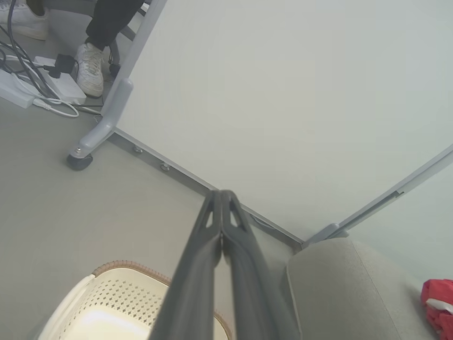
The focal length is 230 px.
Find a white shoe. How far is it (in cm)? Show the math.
Position in the image: (89, 57)
Edge pixels: (89, 43), (89, 95)
Apparent size = 95 - 43 = 52 px
Physical size ≈ 20.3 cm
Depth = focal length · physical size / apparent size = 230 · 20.3 / 52 = 89.8 cm
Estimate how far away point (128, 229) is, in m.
0.589
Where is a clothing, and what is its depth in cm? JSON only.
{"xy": [112, 13], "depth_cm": 81.2}
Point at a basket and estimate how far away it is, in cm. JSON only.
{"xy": [108, 310], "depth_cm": 41.9}
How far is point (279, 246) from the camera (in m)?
0.950
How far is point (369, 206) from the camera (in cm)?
87.3
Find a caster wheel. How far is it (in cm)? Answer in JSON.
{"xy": [79, 164], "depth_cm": 59.9}
